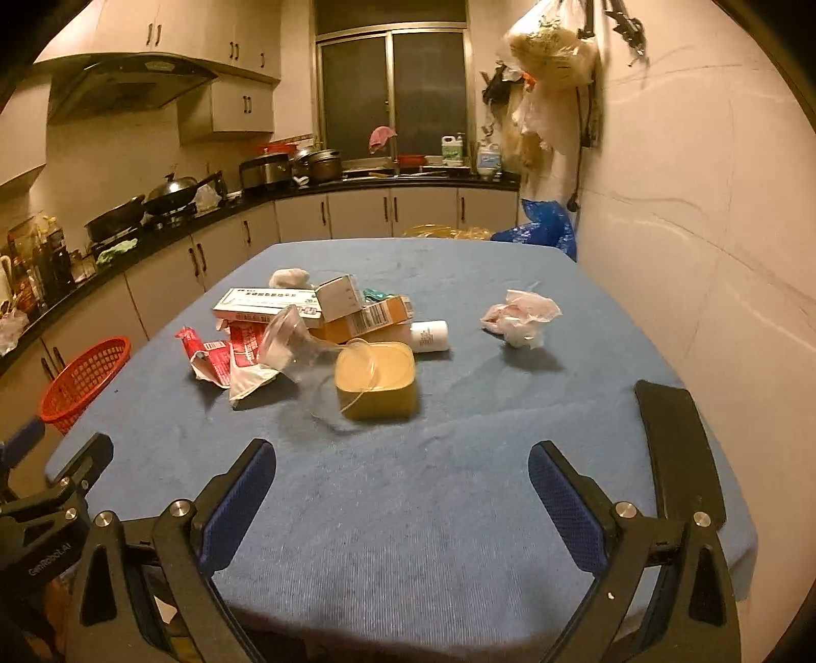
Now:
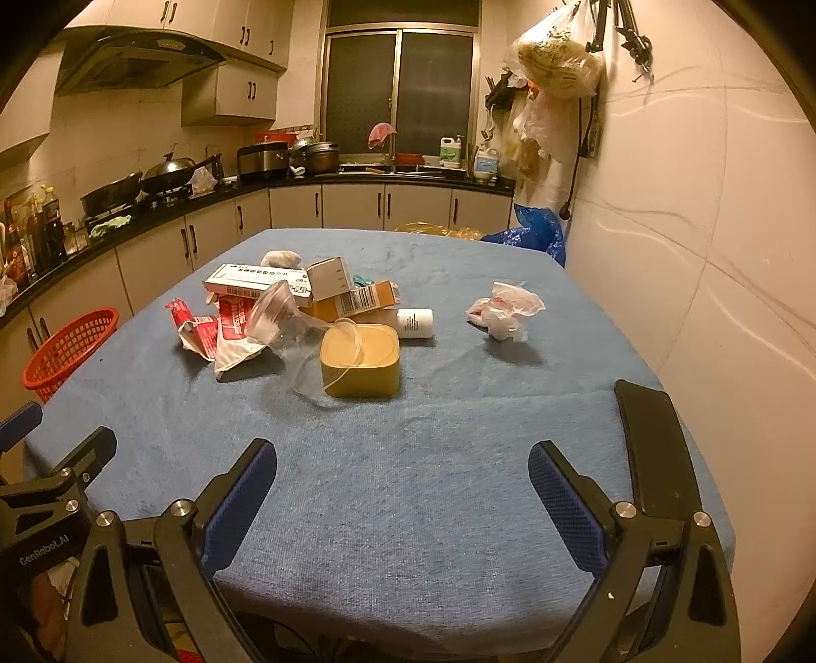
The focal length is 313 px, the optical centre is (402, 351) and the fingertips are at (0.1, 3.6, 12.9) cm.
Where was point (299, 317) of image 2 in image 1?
[310, 342]
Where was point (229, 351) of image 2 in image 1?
[243, 378]
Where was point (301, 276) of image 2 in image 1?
[310, 296]
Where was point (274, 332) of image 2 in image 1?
[286, 358]
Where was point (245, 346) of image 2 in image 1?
[258, 373]
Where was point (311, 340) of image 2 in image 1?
[325, 363]
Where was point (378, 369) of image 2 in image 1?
[394, 391]
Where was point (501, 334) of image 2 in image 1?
[518, 342]
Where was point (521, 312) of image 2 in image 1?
[537, 319]
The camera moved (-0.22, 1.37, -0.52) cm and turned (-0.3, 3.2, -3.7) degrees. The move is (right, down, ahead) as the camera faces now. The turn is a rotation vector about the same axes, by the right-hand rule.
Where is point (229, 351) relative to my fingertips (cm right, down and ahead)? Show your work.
In image 1: (243, 378)
Lens distortion: too large to triangulate
Depth ≈ 25.1 cm
Right of the camera ≈ -15.5 cm
Down from the camera ≈ -0.1 cm
Offset = (right, down, depth) - fingertips = (-15.5, -0.1, 25.1) - (0.1, 3.6, 12.9) = (-15.6, -3.7, 12.2) cm
Would the fingertips close on that exact spot? no
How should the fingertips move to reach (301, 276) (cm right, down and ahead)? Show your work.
In image 1: (310, 296)
Lens distortion: too large to triangulate
Depth ≈ 30.6 cm
Right of the camera ≈ -10.5 cm
Down from the camera ≈ -7.8 cm
Offset = (right, down, depth) - fingertips = (-10.5, -7.8, 30.6) - (0.1, 3.6, 12.9) = (-10.6, -11.4, 17.7) cm
Would the fingertips close on that exact spot? no
